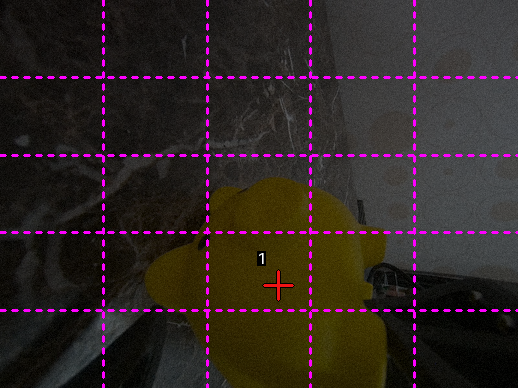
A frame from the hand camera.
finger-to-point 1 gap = 3 centimeters
